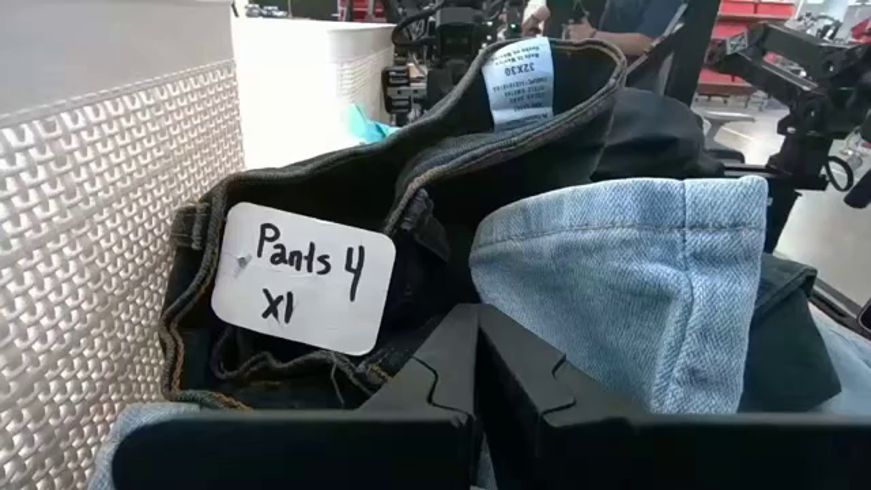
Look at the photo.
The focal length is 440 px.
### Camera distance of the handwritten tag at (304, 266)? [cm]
12.8 cm from the camera.

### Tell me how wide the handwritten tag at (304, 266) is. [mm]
51 mm, roughly.

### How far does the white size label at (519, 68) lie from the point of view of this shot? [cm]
Roughly 19.2 cm.

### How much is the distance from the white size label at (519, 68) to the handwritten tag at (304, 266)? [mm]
Roughly 128 mm in a straight line.

